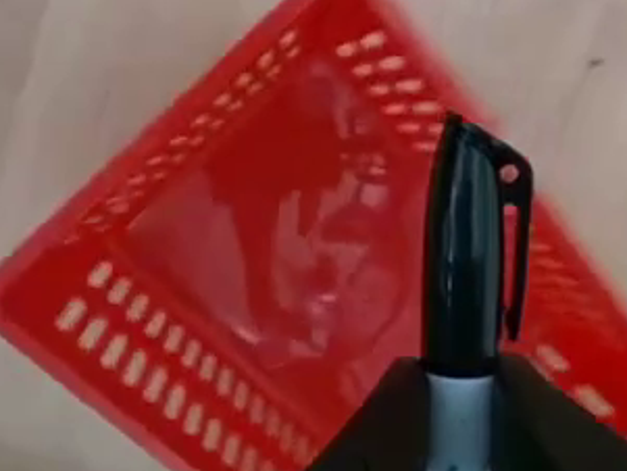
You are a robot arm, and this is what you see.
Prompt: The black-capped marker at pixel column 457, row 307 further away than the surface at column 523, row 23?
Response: no

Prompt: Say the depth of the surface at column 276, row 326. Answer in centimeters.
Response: The surface at column 276, row 326 sits about 21.7 centimeters away.

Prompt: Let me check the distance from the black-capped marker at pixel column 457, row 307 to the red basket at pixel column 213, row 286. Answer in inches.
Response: Around 5.4 inches, point to point.

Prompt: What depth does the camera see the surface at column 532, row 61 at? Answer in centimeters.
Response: 20.8 centimeters from the camera.

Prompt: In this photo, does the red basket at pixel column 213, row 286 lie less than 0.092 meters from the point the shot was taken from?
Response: no

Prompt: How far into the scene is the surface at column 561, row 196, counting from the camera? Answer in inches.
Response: 8.7 inches from the camera.

